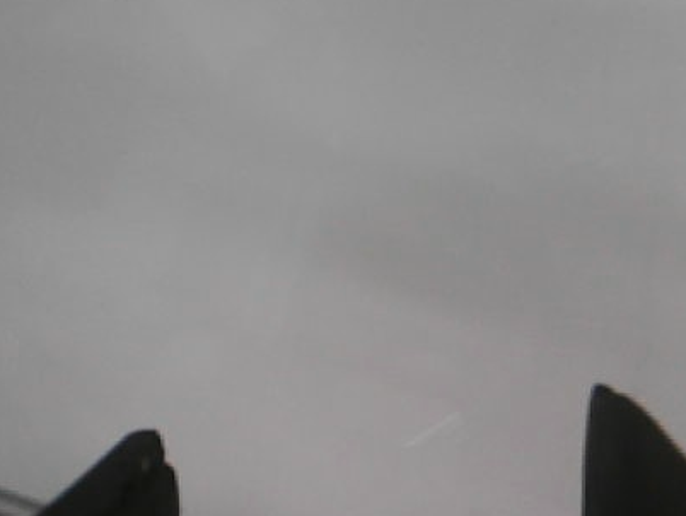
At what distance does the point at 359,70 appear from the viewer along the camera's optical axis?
0.320 meters

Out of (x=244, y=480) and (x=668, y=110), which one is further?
(x=244, y=480)

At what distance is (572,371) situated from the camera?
32.9 cm

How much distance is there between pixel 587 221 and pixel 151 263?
0.622 ft

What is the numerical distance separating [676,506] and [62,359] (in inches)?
14.34

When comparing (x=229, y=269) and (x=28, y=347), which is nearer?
(x=229, y=269)

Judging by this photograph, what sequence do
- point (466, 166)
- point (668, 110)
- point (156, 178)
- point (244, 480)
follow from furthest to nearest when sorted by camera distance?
point (244, 480) > point (156, 178) > point (466, 166) > point (668, 110)

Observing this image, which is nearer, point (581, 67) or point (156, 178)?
point (581, 67)

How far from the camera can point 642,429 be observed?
10.8cm

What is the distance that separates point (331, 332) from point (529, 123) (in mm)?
122

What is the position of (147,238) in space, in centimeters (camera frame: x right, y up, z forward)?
(-8.6, 0.9, 37.4)

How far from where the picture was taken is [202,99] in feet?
1.133

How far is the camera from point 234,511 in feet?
1.338

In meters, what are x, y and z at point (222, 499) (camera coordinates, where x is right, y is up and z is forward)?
(-0.058, -0.116, 0.407)

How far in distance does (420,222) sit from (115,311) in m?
0.153

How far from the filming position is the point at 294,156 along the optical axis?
0.340m

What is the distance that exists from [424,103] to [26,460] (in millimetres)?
279

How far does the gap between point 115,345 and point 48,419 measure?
0.200ft

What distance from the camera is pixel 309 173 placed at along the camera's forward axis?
0.340 metres

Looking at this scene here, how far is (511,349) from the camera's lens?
334 mm

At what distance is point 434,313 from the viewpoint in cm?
34.1

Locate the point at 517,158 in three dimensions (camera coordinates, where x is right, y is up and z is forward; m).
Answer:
(0.065, 0.037, 0.311)

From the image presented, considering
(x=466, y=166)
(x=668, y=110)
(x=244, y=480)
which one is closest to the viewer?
(x=668, y=110)
